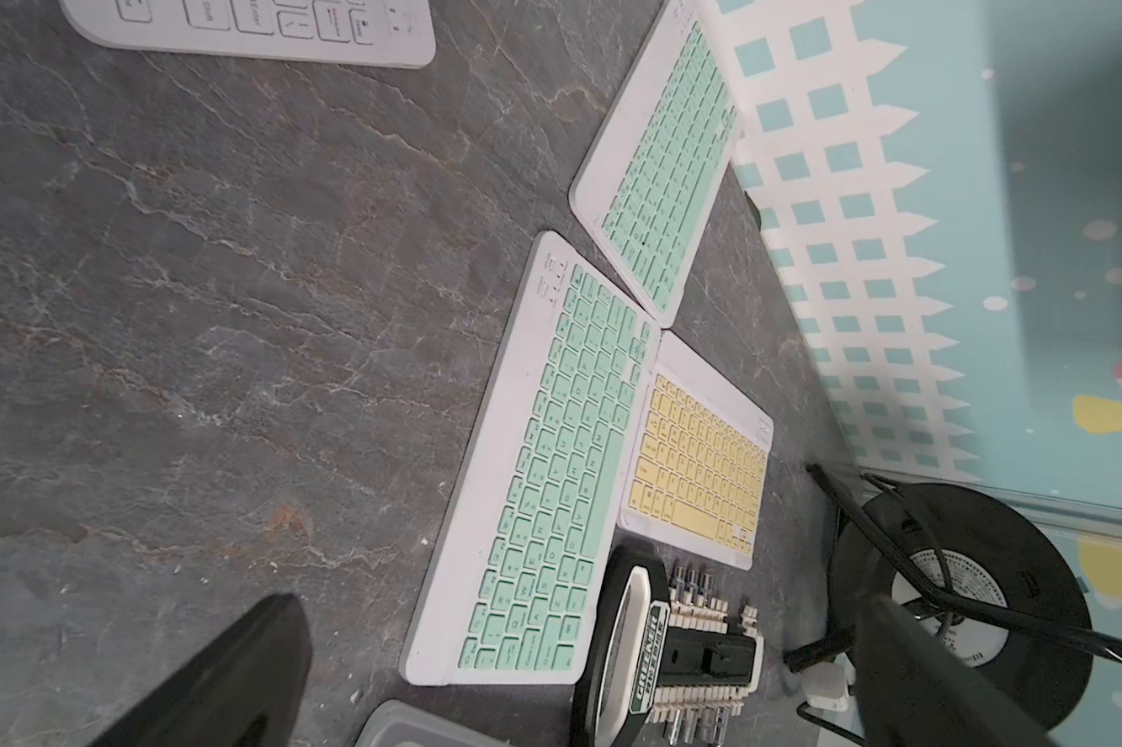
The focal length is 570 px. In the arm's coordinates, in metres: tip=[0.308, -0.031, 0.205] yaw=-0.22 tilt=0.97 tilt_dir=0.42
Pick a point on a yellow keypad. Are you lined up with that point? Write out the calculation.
Yellow keypad: at (699, 467)
Spot straight below the gripper: (199, 467)
Gap right in the picture ≈ 0.383 m
Gap up in the picture ≈ -0.061 m
Picture right, in the arm's axes = (cos(yaw), sin(yaw)) = (cos(-0.22), sin(-0.22)) = (0.976, -0.218)
Picture up, in the arm's axes = (-sin(yaw), cos(yaw)) = (0.218, 0.976)
Move = gap right × picture right + gap up × picture up = 0.383 × (0.976, -0.218) + (-0.061) × (0.218, 0.976) = (0.361, -0.143) m
Target = tip + move = (0.308, -0.031) + (0.361, -0.143) = (0.669, -0.174) m
Distance to move = √(0.361² + (-0.143)²) = 0.388 m
Lined up (within 0.02 m)? 0.388 ≥ 0.02, so no
